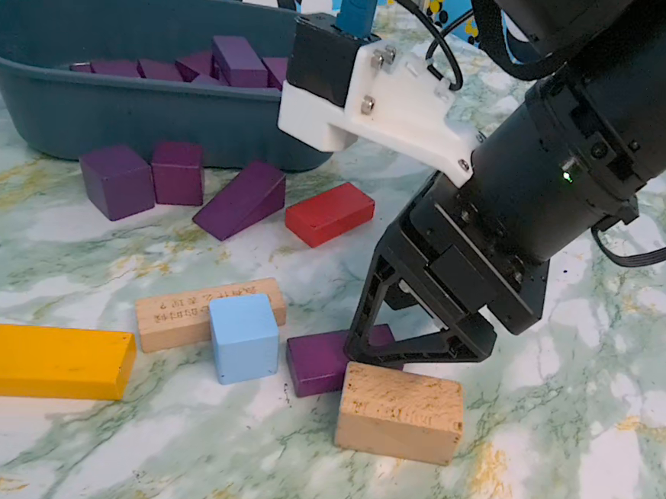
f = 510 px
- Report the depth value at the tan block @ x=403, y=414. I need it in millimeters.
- around 244 mm
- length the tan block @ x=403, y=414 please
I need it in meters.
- around 0.059 m
